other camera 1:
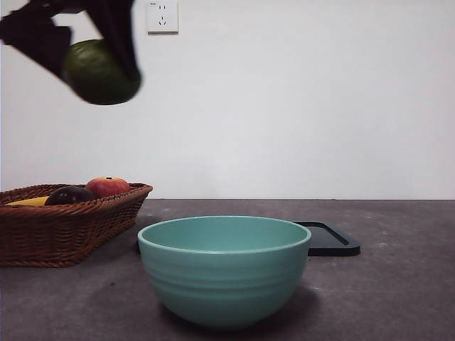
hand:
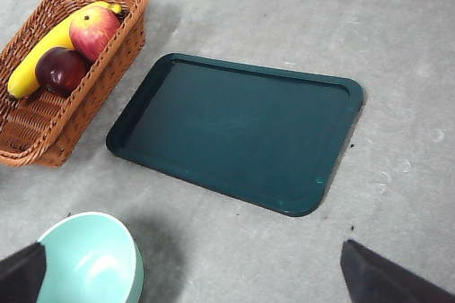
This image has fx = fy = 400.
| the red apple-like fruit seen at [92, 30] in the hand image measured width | 7 centimetres |
